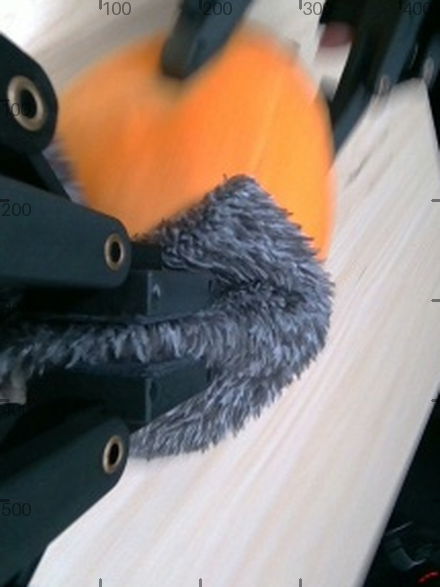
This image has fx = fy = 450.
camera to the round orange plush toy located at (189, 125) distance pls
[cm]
Roughly 12.2 centimeters.
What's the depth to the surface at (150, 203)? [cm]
Roughly 11.8 centimeters from the viewpoint.
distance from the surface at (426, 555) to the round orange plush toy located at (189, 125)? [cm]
About 181.5 centimeters.
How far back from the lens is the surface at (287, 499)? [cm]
It's about 34.3 centimeters away.
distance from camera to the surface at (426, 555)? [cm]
151.3 centimeters, roughly.
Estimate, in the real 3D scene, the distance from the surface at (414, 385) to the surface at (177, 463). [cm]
Just about 35.7 centimeters.
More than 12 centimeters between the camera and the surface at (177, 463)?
Yes.
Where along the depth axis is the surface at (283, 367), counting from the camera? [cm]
It's roughly 12.7 centimeters from the lens.
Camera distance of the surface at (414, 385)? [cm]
Looks like 51.4 centimeters.
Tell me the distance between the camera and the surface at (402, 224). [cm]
Close to 46.0 centimeters.
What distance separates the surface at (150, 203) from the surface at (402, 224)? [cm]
Looks like 40.3 centimeters.
